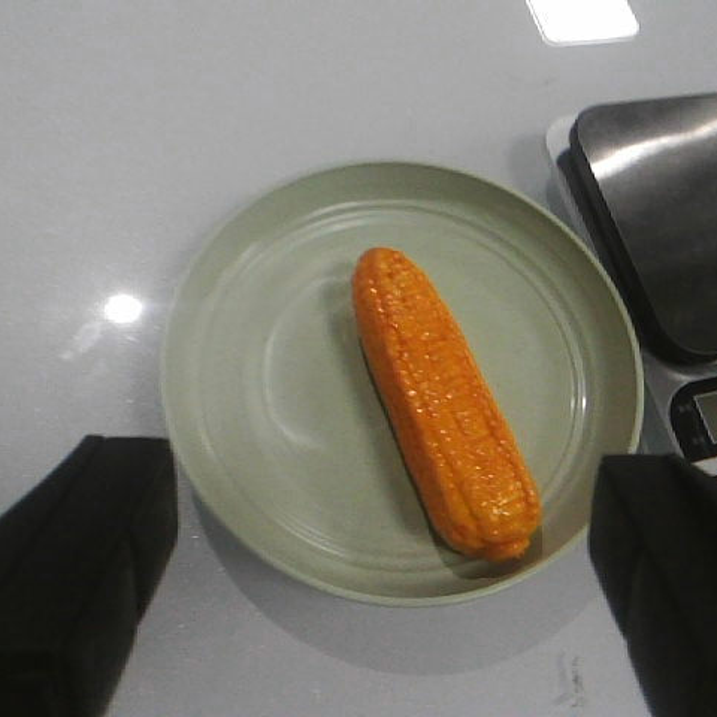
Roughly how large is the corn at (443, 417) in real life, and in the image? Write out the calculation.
Real span ~ 13.3 cm
Edges: (369, 251), (508, 559)
Span in pixels = sqrt((508 - 369)**2 + (559 - 251)**2) = 338 px
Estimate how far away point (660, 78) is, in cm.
43.8
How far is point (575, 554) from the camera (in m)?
0.30
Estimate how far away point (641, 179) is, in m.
0.35
